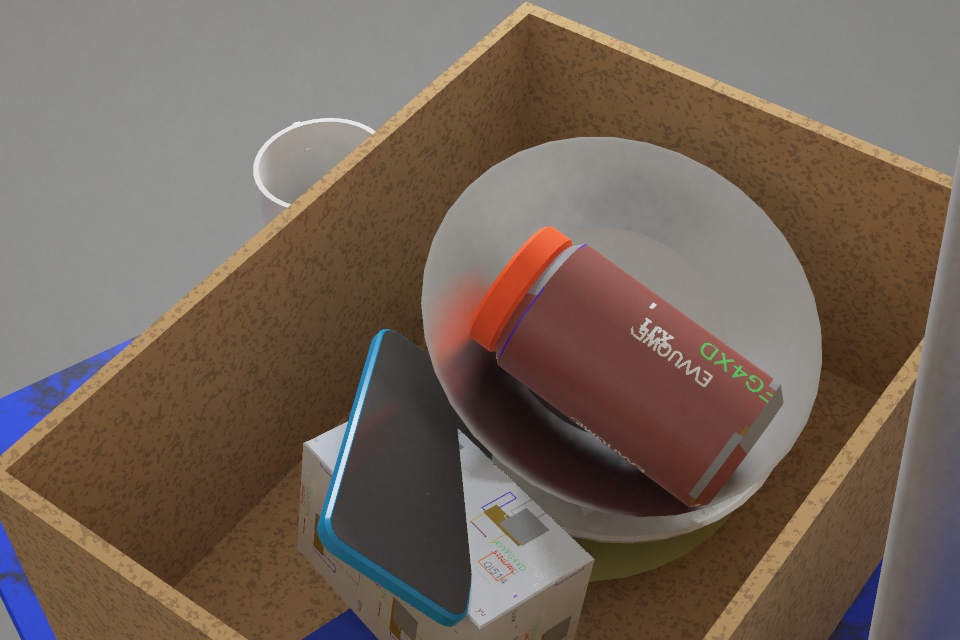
What's the range from the camera to the jar at pixel x=625, y=365? Use a full sentence. Looking through the camera, the jar at pixel x=625, y=365 is about 26.6 inches away.
Estimate how far from the lens the spot at pixel x=48, y=71 is. Use a full sentence. The estimated depth of the spot at pixel x=48, y=71 from the camera is 90.4 inches.
What's the z-distance of the phone at pixel x=402, y=484 from the camera? Use a full sentence. The camera is separated from the phone at pixel x=402, y=484 by 26.5 inches.
depth from camera for the spot at pixel x=294, y=401
Use a full sentence. The depth of the spot at pixel x=294, y=401 is 32.9 inches.
At what distance from the camera does the spot at pixel x=477, y=628 appear? Use a full sentence. The spot at pixel x=477, y=628 lies at roughly 25.4 inches from the camera.
How much farther away does the spot at pixel x=238, y=546 sit than the spot at pixel x=406, y=484? Use a full sentence. The spot at pixel x=238, y=546 is more remote from the camera than the spot at pixel x=406, y=484 by 6.2 inches.
How far away does the spot at pixel x=718, y=55 sit from the point where this was shot? Use a full sentence. The distance between the lens and the spot at pixel x=718, y=55 is 88.8 inches.
